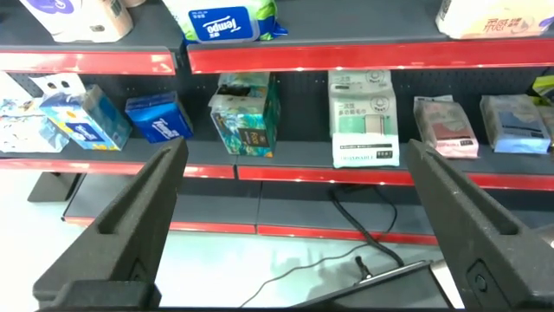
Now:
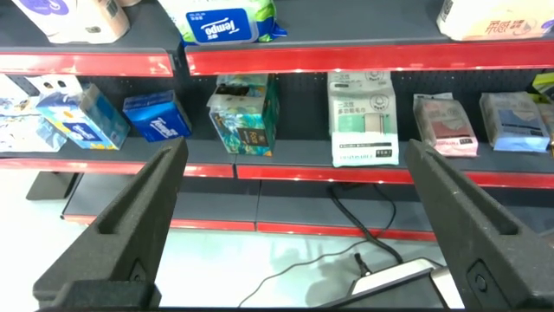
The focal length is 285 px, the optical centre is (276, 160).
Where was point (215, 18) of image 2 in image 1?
[217, 16]
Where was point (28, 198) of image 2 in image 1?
[29, 199]
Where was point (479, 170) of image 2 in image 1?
[480, 171]
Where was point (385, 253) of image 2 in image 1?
[386, 257]
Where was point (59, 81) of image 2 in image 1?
[62, 82]
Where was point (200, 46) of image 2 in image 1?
[202, 44]
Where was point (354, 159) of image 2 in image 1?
[355, 160]
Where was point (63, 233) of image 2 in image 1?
[63, 235]
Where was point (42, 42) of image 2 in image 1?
[47, 41]
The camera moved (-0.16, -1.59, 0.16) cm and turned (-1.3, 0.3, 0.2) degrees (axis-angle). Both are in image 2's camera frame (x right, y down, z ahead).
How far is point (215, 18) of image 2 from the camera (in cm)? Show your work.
Match in image 1: (217, 16)
Lens distortion: small
Without the rotation = (217, 16) rotated by (1.3, -0.3, -0.2) degrees = (214, 8)
Disparity in y = 8 - 18 = -10 px
Pixels from centre = 8 - 160 = -152 px
Depth = (focal length * move down - pixels from centre * move ahead) / disparity = (285 * (-1.59) - (-152) * 0.16) / (-10) = (-453.15 - (-24.32)) / (-10) = -428.83 / (-10) = 42.9 cm
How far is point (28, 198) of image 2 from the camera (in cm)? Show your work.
Match in image 1: (29, 199)
Lens distortion: small
Without the rotation = (29, 199) rotated by (1.3, -0.3, -0.2) degrees = (27, 193)
Disparity in y = 193 - 198 = -5 px, too small to triangulate
Depth: about 130.9 cm
